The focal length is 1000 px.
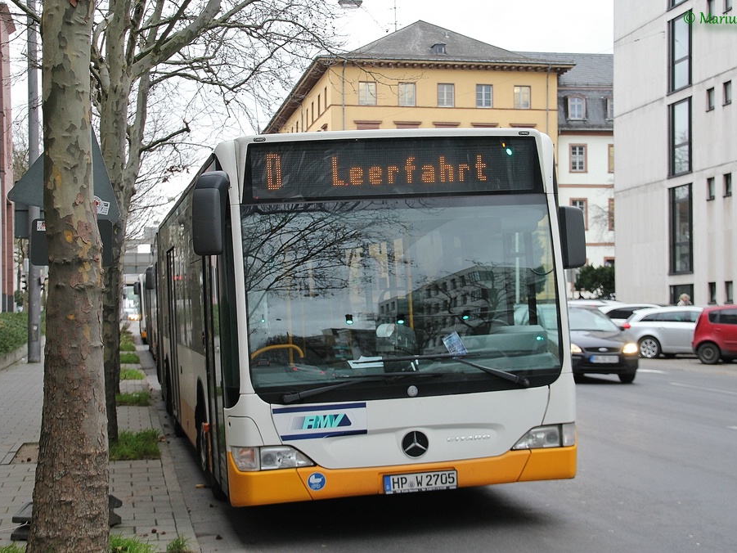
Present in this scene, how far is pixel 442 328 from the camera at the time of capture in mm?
6882

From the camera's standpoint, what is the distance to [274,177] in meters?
6.93

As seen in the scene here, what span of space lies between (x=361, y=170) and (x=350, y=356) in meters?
1.34

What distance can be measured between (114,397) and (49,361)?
5943 mm

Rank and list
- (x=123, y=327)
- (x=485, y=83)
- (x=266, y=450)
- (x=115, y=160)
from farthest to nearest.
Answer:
(x=485, y=83) → (x=123, y=327) → (x=115, y=160) → (x=266, y=450)

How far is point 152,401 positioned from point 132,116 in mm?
9536

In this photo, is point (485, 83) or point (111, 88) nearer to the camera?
point (111, 88)

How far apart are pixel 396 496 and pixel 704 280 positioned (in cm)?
3623

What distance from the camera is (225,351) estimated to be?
22.4 feet

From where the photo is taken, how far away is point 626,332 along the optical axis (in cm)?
2160

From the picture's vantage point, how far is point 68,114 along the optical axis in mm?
5495

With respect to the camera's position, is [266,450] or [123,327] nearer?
[266,450]

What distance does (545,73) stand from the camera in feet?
238

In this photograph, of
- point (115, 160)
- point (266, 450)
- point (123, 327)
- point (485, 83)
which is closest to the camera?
point (266, 450)

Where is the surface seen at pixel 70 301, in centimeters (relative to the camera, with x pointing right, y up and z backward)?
(-162, -14, -547)

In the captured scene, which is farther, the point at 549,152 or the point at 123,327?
the point at 123,327

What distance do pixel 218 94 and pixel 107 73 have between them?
6673mm

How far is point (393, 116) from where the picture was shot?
69042 millimetres

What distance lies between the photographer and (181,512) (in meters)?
7.82

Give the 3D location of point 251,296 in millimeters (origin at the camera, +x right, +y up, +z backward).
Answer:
(-787, -135, -6752)

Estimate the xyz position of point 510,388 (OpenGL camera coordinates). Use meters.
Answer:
(0.98, -0.78, -6.90)

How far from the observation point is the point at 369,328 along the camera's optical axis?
6.79m

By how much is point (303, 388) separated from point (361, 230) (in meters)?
1.17
